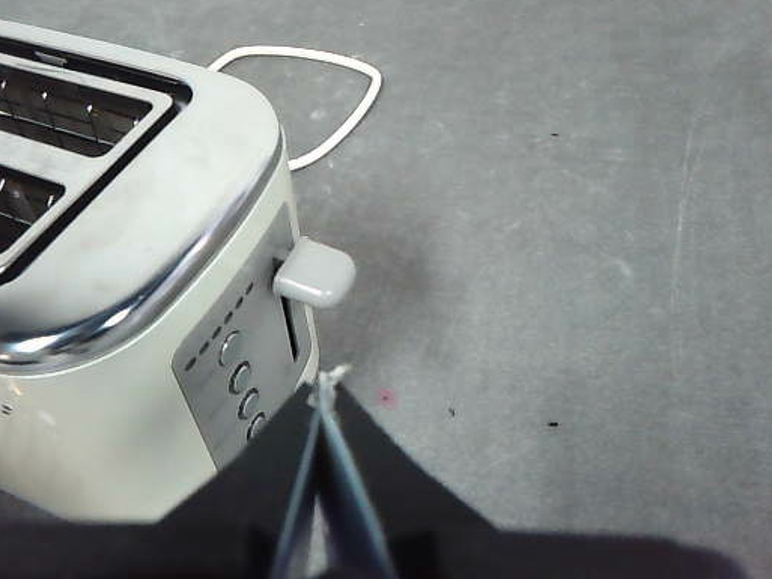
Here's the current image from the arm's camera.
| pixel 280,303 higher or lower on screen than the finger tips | higher |
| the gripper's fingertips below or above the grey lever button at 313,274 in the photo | below |
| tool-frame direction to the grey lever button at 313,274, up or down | down |
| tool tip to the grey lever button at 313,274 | 14.4 cm |
